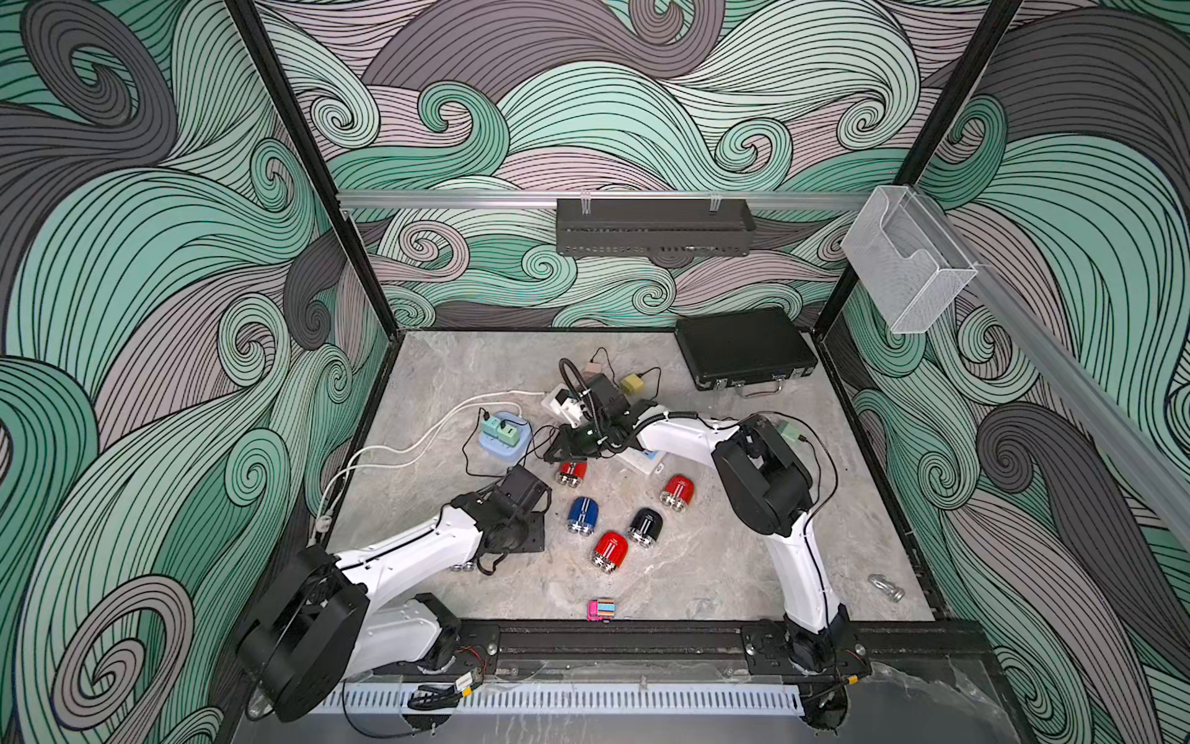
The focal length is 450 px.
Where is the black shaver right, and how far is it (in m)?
(646, 528), 0.855 m
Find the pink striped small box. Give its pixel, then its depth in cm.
(597, 611), 76.6 cm
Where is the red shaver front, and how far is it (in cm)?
(611, 550), 82.9 cm
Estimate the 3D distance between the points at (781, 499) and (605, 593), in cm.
41.3
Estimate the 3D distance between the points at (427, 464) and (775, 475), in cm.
71.5
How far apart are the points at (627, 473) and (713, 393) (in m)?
0.307
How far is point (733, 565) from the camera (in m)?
0.843
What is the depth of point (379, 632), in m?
0.528
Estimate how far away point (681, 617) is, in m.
0.787
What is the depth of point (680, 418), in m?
0.677
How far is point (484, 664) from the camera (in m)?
0.727
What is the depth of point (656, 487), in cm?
94.1
